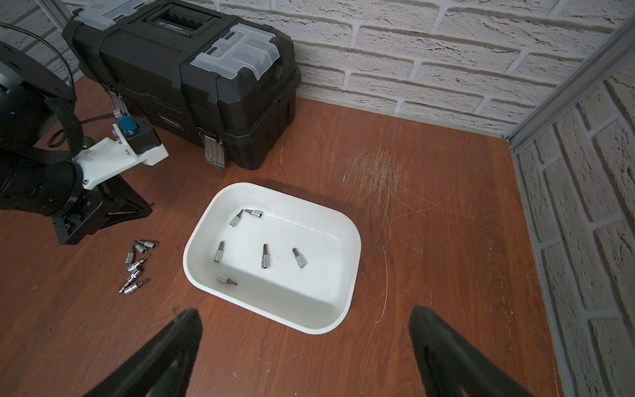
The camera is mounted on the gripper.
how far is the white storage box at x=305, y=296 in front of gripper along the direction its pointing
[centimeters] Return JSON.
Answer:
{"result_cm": 18.6}
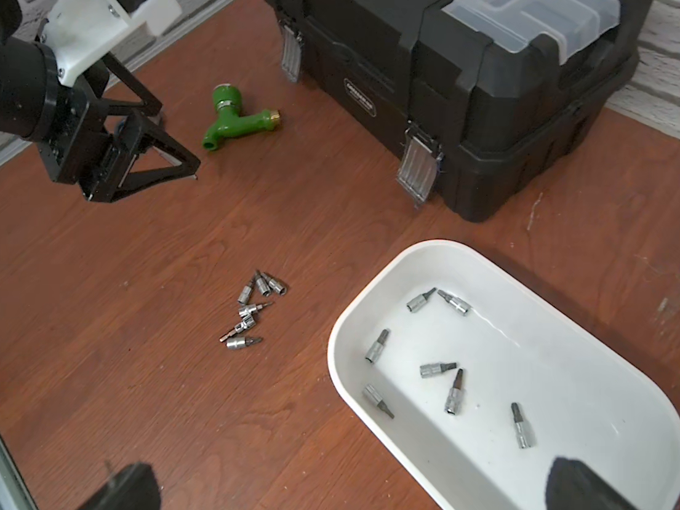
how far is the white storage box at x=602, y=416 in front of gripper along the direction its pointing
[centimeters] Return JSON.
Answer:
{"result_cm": 19.2}
